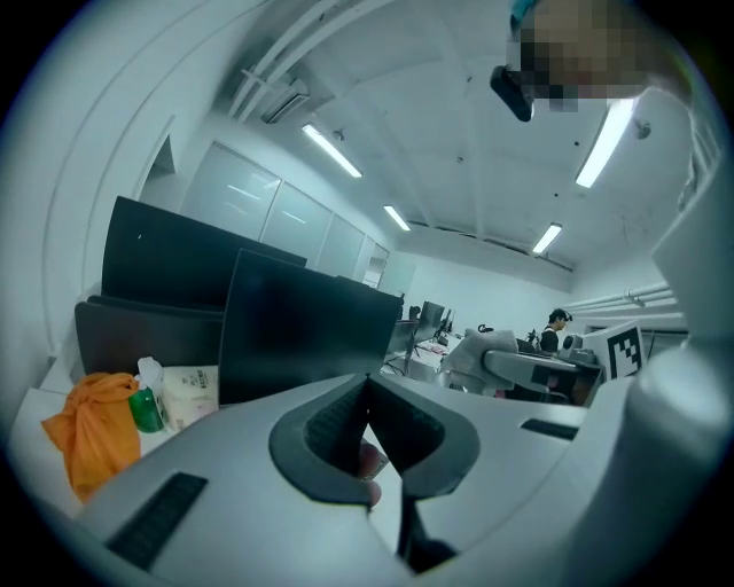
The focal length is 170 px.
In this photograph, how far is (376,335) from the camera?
56.9 centimetres

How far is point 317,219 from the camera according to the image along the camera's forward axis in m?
3.077

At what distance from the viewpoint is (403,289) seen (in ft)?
16.772

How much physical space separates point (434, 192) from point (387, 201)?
1.402m

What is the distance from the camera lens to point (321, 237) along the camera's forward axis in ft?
10.780

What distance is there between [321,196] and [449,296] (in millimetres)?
3951

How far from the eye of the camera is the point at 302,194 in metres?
2.681

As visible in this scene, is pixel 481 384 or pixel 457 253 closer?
pixel 481 384

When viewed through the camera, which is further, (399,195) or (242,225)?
(399,195)

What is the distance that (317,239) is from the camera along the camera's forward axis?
320.8 centimetres

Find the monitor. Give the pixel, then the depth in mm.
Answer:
(299,326), 352 mm

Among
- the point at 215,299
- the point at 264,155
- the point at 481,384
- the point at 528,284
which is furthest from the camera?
the point at 528,284

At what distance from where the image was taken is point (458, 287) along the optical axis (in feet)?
14.442

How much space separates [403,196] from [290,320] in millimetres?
4659

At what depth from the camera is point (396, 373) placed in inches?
37.47

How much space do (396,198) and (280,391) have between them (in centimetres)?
492.4

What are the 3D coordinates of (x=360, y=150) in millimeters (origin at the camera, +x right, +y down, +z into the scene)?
(-93, -2722, 2845)

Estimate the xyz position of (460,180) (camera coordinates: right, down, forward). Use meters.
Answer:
(1.803, -2.094, 2.741)
